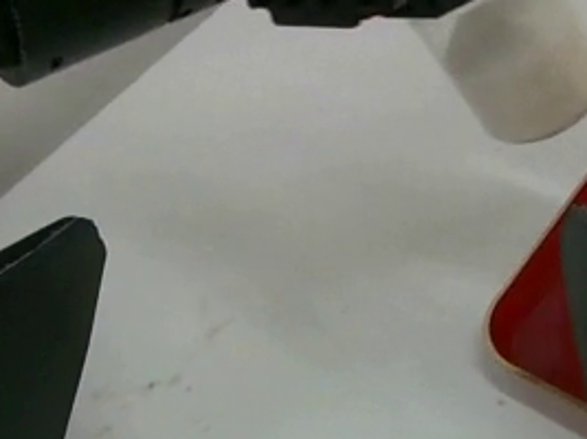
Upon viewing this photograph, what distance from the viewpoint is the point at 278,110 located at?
25.75 inches

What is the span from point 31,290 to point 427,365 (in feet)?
1.18

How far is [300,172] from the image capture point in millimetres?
599

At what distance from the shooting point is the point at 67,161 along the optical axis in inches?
28.57

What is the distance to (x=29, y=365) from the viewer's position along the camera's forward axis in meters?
0.12

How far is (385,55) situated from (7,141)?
36.2cm

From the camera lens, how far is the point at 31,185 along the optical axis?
2.378 ft

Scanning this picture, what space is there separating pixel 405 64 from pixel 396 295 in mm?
205

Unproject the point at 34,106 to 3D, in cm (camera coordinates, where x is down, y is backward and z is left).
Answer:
(-10.4, -79.7, 23.4)

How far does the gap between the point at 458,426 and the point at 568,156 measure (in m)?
0.18

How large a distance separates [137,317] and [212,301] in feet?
0.18

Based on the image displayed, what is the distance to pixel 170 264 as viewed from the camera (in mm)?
594

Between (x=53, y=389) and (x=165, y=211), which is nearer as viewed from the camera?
(x=53, y=389)

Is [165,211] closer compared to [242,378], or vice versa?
[242,378]

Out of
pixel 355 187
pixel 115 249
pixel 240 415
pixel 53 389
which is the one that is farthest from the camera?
pixel 115 249

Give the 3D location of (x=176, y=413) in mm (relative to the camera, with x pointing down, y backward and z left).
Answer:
(109, -510, 65)

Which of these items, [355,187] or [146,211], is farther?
[146,211]

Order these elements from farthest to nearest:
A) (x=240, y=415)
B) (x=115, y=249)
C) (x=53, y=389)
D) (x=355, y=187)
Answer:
(x=115, y=249)
(x=355, y=187)
(x=240, y=415)
(x=53, y=389)

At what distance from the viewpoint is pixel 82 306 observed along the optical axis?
0.478 ft

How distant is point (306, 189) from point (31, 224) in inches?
9.24

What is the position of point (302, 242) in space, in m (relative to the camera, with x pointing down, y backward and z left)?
(0.014, -0.555, -0.006)

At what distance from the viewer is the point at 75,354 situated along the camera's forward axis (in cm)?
14.3

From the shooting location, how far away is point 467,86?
0.39 m
